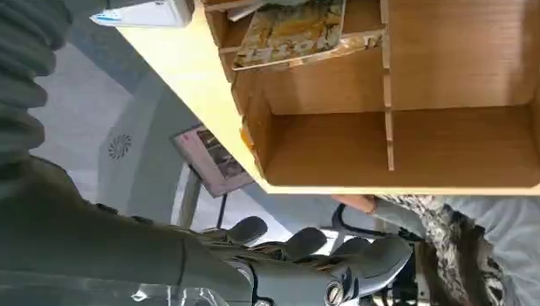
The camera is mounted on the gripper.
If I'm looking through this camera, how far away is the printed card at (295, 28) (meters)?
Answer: 0.195 m
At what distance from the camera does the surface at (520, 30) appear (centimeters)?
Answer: 22.0 cm
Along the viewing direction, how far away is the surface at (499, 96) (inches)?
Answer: 10.1 in
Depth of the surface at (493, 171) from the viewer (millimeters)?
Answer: 240 mm
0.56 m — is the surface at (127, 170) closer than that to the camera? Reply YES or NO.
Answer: NO
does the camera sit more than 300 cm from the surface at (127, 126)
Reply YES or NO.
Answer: NO
